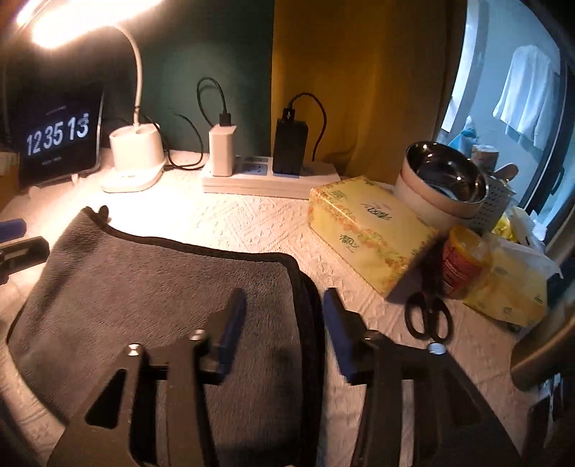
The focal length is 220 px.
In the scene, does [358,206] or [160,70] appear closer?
[358,206]

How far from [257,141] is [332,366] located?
0.322 meters

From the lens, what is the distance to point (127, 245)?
184 millimetres

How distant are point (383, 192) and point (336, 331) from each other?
18.9 centimetres

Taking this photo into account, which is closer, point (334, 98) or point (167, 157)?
point (334, 98)

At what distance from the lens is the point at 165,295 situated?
15.6cm

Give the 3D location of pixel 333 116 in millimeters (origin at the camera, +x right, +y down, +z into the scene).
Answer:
(69, -168, 279)

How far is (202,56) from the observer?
0.716 ft

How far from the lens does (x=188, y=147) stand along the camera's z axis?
0.331 m

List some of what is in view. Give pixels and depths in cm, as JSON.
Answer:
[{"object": "yellow tissue box", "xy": [370, 230], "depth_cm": 18.1}]

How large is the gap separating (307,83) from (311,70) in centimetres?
2.2

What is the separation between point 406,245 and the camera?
17.1 cm

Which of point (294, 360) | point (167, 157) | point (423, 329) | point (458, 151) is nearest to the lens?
point (294, 360)

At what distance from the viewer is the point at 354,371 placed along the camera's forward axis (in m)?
0.064

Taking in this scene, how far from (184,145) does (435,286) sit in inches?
16.42

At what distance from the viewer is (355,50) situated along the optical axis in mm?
200

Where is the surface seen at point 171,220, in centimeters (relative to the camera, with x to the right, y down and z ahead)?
(-13.1, -1.6, 22.9)

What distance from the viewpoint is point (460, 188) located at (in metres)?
0.212
